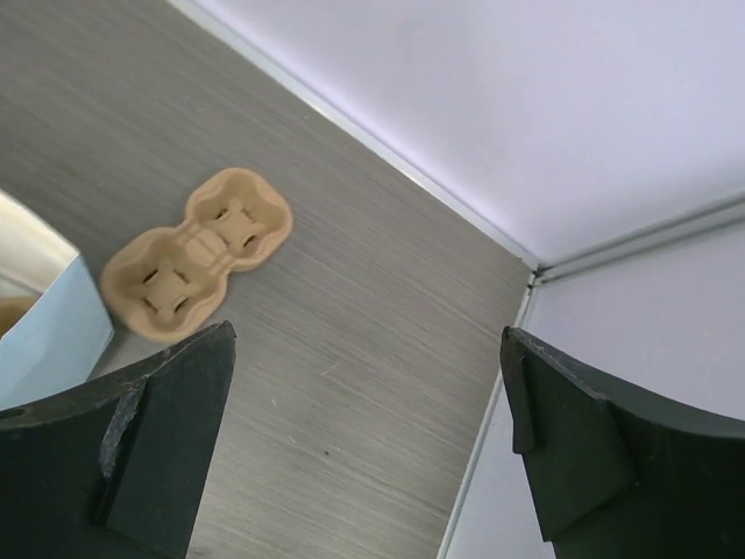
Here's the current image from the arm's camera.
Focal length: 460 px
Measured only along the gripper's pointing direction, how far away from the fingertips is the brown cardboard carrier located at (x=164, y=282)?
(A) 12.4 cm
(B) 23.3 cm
B

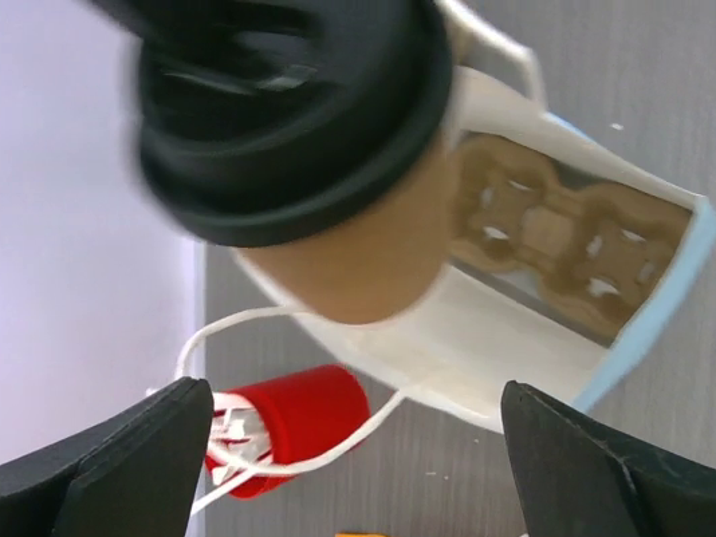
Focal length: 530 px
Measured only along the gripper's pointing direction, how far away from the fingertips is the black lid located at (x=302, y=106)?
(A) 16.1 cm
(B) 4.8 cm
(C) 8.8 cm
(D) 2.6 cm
D

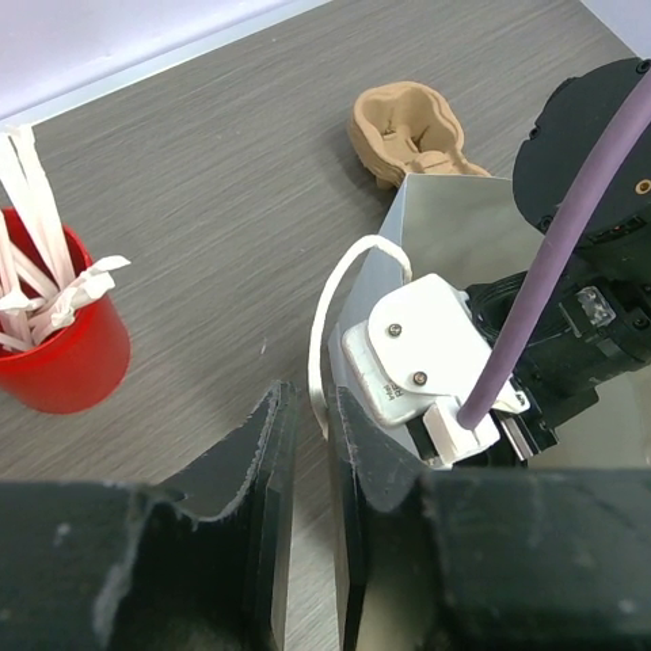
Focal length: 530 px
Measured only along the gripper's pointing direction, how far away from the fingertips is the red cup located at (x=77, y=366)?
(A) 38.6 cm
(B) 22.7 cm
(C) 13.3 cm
C

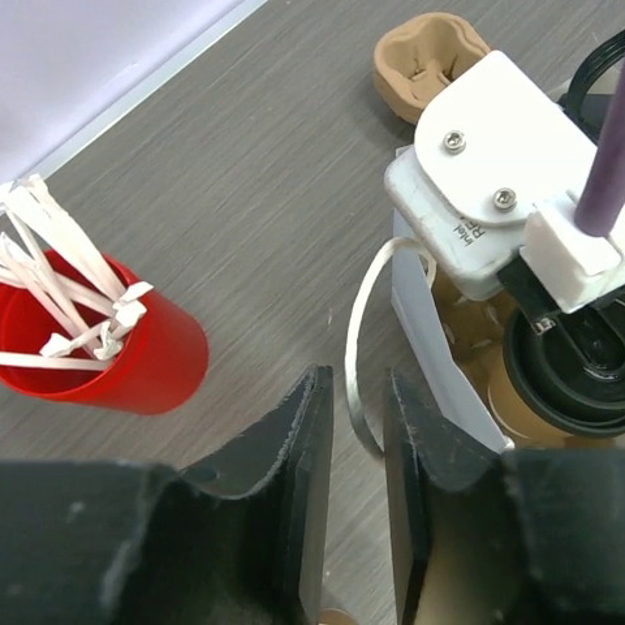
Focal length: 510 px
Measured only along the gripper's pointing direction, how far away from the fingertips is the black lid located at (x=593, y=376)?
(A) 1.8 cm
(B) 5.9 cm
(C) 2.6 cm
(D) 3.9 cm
B

